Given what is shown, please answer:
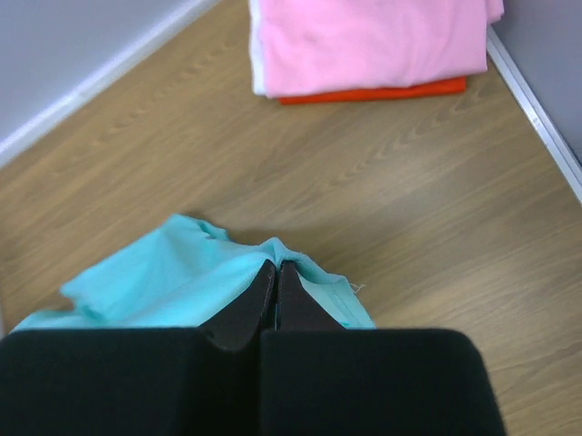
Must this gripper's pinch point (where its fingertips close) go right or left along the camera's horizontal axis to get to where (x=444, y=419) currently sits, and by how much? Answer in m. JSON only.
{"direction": "right", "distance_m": 0.018}

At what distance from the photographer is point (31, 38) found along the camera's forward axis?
1.424ft

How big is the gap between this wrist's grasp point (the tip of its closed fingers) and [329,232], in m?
0.299

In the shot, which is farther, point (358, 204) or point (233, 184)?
point (233, 184)

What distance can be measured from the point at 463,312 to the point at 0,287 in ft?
2.310

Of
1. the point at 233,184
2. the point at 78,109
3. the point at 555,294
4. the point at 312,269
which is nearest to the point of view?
the point at 312,269

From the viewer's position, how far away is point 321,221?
44.6 centimetres

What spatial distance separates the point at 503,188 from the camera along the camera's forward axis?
392 mm

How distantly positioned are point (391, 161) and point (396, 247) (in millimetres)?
103

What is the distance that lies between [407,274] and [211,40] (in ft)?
1.313

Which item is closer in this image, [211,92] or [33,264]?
[211,92]

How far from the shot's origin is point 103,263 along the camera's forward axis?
0.496 metres

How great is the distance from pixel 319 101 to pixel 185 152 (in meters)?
0.197

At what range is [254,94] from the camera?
0.467m

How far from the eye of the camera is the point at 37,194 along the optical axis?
56.2 centimetres

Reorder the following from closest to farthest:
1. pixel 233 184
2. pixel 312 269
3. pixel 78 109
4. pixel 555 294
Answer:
1. pixel 312 269
2. pixel 555 294
3. pixel 233 184
4. pixel 78 109

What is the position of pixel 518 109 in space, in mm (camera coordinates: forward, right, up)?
(389, 248, 122)

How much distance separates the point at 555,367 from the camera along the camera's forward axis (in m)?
0.381

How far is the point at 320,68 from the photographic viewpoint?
0.398m

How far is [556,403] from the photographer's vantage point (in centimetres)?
38.1

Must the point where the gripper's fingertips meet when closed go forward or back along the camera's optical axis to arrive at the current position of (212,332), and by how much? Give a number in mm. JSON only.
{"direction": "back", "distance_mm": 73}

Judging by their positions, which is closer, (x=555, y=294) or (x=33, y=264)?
(x=555, y=294)

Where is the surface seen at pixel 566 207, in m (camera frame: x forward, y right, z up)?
(0.377, 0.291, 0.013)

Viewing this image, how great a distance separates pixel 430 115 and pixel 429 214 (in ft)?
0.377

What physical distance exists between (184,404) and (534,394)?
479mm

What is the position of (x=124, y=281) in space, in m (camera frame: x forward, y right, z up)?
(0.486, -0.232, -0.084)

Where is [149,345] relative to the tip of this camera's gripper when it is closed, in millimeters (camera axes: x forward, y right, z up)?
(-116, -7, 8)
